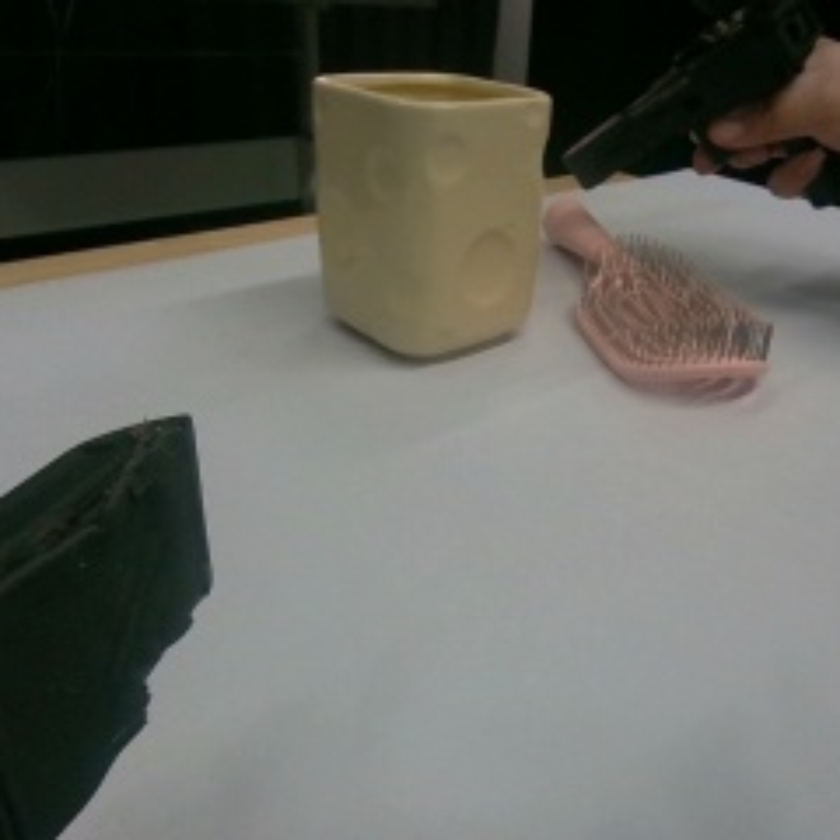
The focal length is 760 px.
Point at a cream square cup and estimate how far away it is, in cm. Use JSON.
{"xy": [432, 138], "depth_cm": 28.7}
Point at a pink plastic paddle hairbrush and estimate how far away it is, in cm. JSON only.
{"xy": [680, 341], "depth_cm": 35.4}
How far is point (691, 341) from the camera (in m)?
0.353
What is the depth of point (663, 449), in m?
0.295
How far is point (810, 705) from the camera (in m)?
0.194
